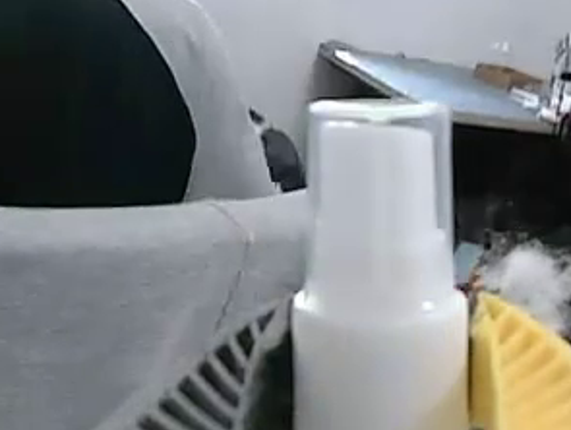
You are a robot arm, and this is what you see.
Camera distance of pixel <126, 214>?
a. 0.51m
b. 1.90m
c. 0.99m
d. 3.65m
a
How much distance separates the camera from pixel <515, 59>?
a. 5.77m
b. 1.39m
c. 2.83m
c
If you stretched a string from pixel <515, 59> straight to pixel <413, 59>, how long would it be?
a. 0.29m
b. 0.18m
c. 0.45m
d. 0.11m
c
At what distance from the camera does pixel <498, 111> appear?
a. 0.98m
b. 2.04m
b
Verify: pixel <376, 355> has smaller depth from the camera than pixel <413, 59>.
a. Yes
b. No
a
Can you tell how far pixel <159, 43> is from the camera?
a. 0.63m
b. 0.97m
a
What's the distance between pixel <159, 43> and pixel <279, 74>?
a. 2.91m
b. 1.88m
b
I'd like the distance from the camera to pixel <279, 74>.
a. 2.49m
b. 5.29m
a
